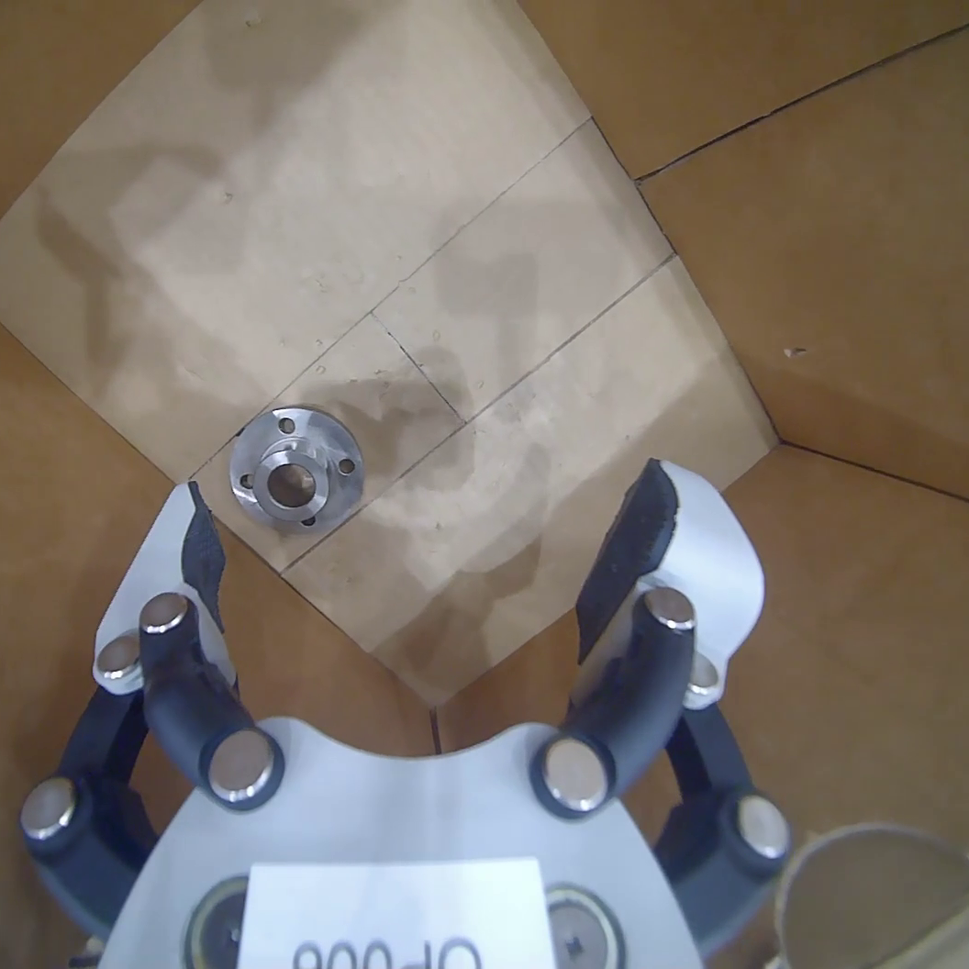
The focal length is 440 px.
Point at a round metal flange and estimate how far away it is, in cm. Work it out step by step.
Position in the image: (295, 481)
Opposite edges: (229, 470), (363, 470)
Size in pixels = 363 - 229 = 134 px
Physical size ≈ 5.7 cm
Distance = focal length · physical size / size in pixels = 440 · 5.7 / 134 = 18.7 cm
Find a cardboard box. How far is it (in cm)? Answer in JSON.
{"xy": [306, 229], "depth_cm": 16.2}
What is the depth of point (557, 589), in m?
0.220
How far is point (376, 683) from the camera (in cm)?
21.2
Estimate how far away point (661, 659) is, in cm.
6.8
